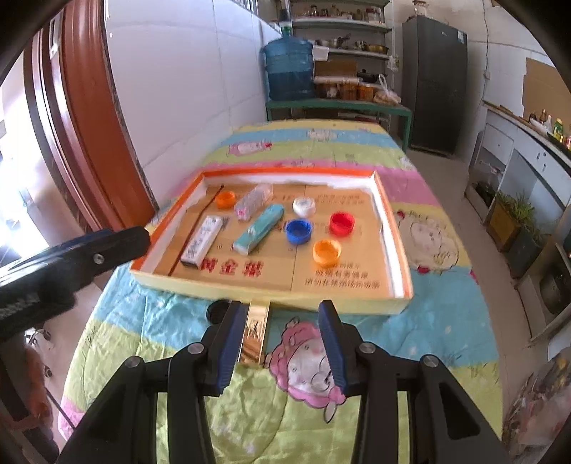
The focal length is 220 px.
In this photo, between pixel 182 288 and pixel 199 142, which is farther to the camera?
pixel 199 142

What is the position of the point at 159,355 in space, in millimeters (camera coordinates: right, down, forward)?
(-124, 106, 174)

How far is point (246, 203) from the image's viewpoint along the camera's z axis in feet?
0.933

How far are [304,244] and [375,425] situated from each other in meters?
0.222

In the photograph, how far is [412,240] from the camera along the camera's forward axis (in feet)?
0.830

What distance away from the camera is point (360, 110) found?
1704 millimetres

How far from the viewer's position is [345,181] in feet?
1.088

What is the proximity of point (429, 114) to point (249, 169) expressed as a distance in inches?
85.40

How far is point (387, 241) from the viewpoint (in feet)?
0.805

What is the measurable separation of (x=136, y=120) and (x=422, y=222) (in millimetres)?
500

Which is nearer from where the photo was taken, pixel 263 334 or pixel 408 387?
pixel 408 387

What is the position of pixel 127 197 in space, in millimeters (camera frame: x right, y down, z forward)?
(-268, -89, 298)

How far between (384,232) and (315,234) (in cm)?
8.9

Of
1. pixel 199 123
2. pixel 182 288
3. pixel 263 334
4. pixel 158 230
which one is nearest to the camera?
pixel 263 334

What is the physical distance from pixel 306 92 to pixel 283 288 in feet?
3.849

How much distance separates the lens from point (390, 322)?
0.184 meters

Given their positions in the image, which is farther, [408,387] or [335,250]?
[335,250]

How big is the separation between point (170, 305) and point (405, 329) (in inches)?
9.65

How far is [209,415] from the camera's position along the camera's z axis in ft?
0.450

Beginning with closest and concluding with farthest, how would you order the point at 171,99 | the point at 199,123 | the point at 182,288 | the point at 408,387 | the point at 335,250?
the point at 408,387 → the point at 182,288 → the point at 335,250 → the point at 171,99 → the point at 199,123

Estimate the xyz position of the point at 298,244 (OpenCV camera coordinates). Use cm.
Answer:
(1.7, -0.5, 25.7)

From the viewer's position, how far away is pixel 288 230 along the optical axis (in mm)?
261

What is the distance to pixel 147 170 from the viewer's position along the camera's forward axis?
332 millimetres
